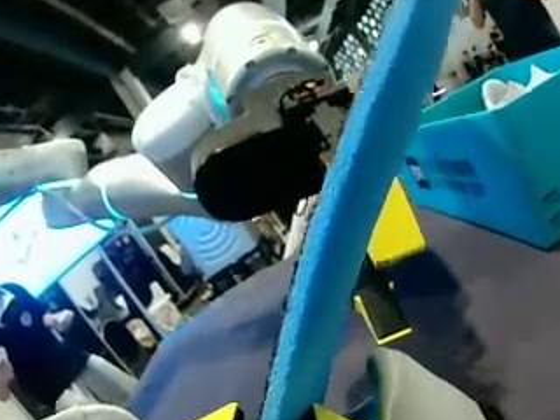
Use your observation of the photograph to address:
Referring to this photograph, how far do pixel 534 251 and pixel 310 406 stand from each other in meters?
0.311

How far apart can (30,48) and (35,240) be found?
11.995 ft

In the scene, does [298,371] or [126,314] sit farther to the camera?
[126,314]

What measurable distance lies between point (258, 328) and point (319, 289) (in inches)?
19.77

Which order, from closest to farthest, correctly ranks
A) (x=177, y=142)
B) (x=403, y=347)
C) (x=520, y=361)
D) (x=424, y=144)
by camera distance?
(x=520, y=361) < (x=403, y=347) < (x=177, y=142) < (x=424, y=144)

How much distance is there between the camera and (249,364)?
0.448 m

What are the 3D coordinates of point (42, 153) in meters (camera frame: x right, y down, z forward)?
(-0.414, -0.117, 0.551)

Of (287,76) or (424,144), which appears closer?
(287,76)

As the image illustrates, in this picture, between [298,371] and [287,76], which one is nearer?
[298,371]

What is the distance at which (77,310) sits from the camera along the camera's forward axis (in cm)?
290.2

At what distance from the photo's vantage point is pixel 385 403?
10.0 cm

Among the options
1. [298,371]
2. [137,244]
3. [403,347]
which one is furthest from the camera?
[137,244]

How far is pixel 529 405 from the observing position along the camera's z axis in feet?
0.526

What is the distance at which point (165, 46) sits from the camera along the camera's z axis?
599.5cm

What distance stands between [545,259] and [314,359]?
0.970 ft

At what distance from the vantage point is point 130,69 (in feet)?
19.542

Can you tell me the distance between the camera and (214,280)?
11.664ft

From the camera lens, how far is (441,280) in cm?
35.7

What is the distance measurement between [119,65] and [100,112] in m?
0.970

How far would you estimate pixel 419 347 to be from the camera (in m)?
0.283

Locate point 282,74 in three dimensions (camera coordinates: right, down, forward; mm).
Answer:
(2, -107, 275)

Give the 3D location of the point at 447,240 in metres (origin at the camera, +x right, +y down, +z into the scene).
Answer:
(0.210, 0.033, 0.430)

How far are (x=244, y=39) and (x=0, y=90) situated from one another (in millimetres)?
5662
